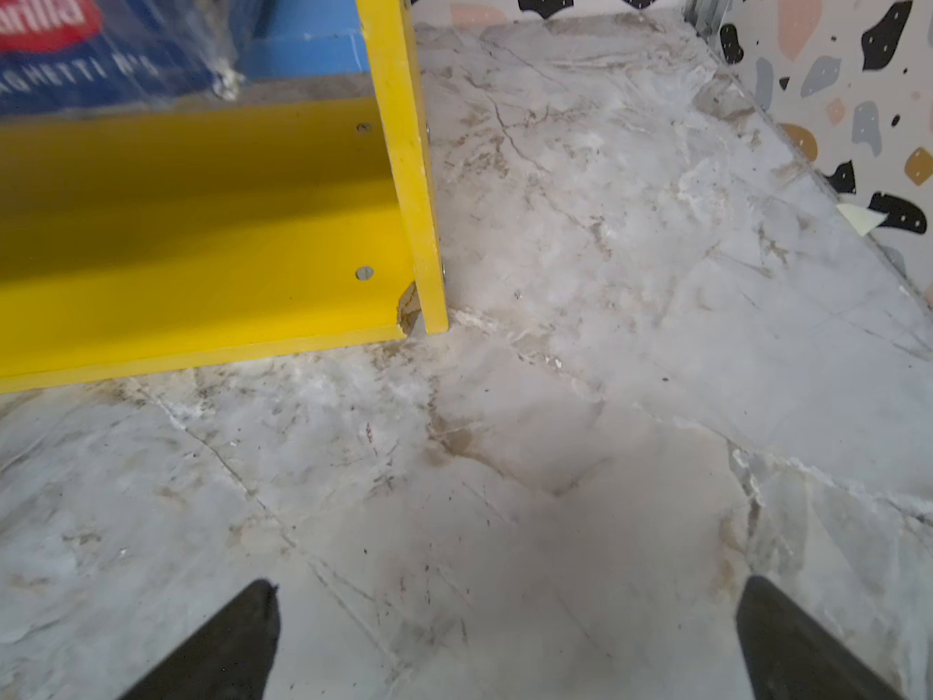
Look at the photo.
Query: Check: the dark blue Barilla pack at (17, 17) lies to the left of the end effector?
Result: yes
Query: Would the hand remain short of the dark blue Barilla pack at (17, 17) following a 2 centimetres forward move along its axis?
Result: yes
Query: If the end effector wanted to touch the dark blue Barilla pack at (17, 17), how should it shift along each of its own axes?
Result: 8.9 centimetres left / 9.8 centimetres up / 4.1 centimetres forward
